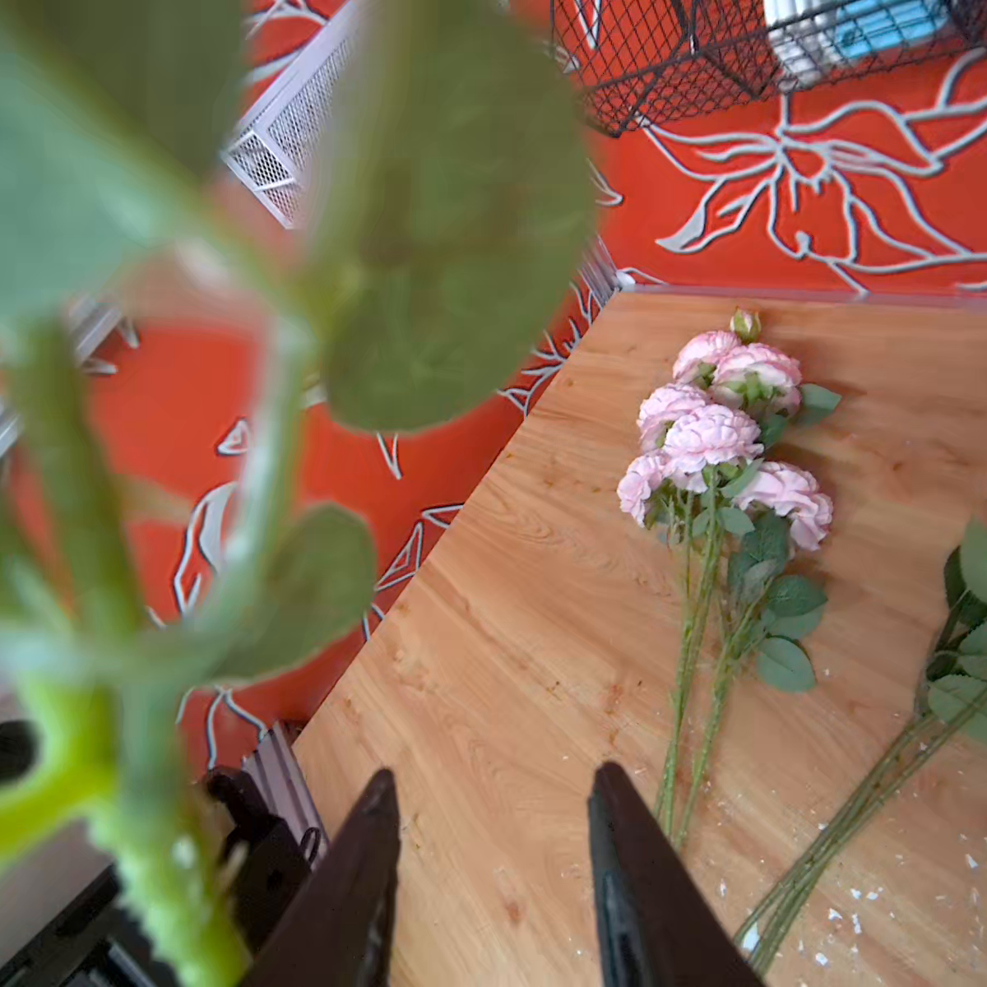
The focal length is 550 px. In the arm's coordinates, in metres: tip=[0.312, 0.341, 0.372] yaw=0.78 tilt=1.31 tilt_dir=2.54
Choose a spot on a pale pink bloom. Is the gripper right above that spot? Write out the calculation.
Pale pink bloom: at (782, 488)
Where the gripper would land: (871, 976)
Gap right in the picture ≈ 0.064 m (measured parallel to the ground, though from here the point appears left of the landing spot)
Gap up in the picture ≈ 0.263 m
Picture right, in the arm's axes = (cos(yaw), sin(yaw)) = (cos(0.78), sin(0.78)) = (0.711, 0.703)
Picture up, in the arm's axes = (-sin(yaw), cos(yaw)) = (-0.703, 0.711)
Move = gap right × picture right + gap up × picture up = 0.064 × (0.711, 0.703) + 0.263 × (-0.703, 0.711) = (-0.139, 0.232) m
Target = tip + move = (0.312, 0.341) + (-0.139, 0.232) = (0.173, 0.573) m
Distance to move = √((-0.139)² + 0.232²) = 0.270 m
Lined up (within 0.02 m)? 0.270 ≥ 0.02, so no
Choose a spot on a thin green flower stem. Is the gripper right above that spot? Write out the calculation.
Thin green flower stem: at (694, 622)
Where the gripper would land: (871, 976)
Gap right in the picture ≈ -0.039 m
Gap up in the picture ≈ 0.213 m
Picture right, in the arm's axes = (cos(yaw), sin(yaw)) = (cos(0.78), sin(0.78)) = (0.711, 0.703)
Picture up, in the arm's axes = (-sin(yaw), cos(yaw)) = (-0.703, 0.711)
Move = gap right × picture right + gap up × picture up = -0.039 × (0.711, 0.703) + 0.213 × (-0.703, 0.711) = (-0.177, 0.124) m
Target = tip + move = (0.312, 0.341) + (-0.177, 0.124) = (0.135, 0.465) m
Distance to move = √((-0.177)² + 0.124²) = 0.216 m
Lined up (within 0.02 m)? 0.216 ≥ 0.02, so no
